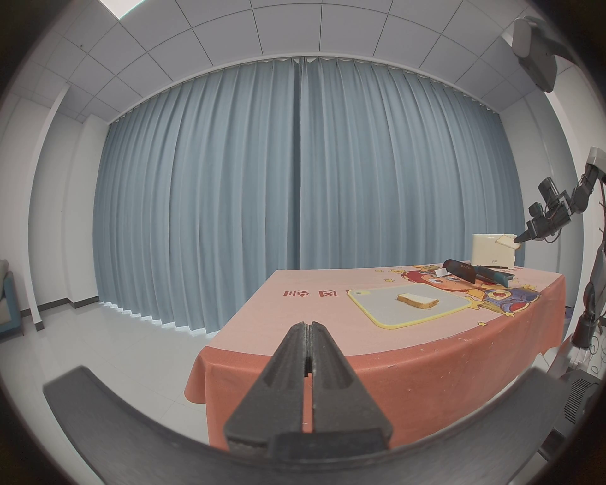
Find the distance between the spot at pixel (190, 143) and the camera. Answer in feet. 4.0ft
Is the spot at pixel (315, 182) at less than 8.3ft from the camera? Yes
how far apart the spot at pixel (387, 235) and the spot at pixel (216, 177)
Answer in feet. 4.9ft
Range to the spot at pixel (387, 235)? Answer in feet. 4.0ft
